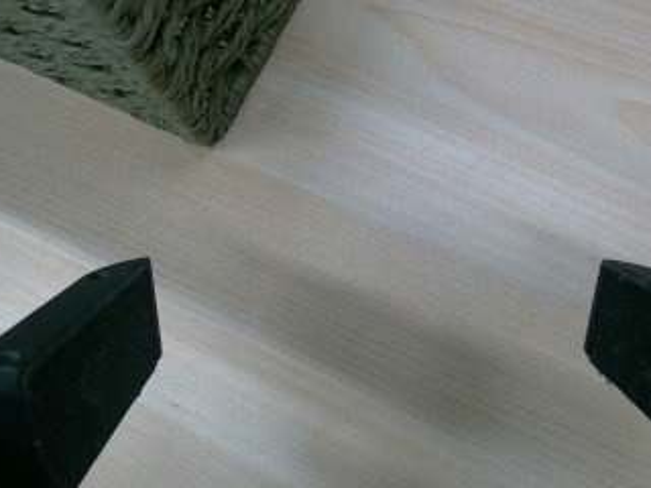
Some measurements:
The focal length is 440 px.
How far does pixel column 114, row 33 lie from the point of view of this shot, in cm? 9.0cm
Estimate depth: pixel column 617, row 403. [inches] 4.7in
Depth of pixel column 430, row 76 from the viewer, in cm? 14.3cm
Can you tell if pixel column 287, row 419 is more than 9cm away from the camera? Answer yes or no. yes
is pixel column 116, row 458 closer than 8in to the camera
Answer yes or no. yes
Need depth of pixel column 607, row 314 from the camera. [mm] 84mm
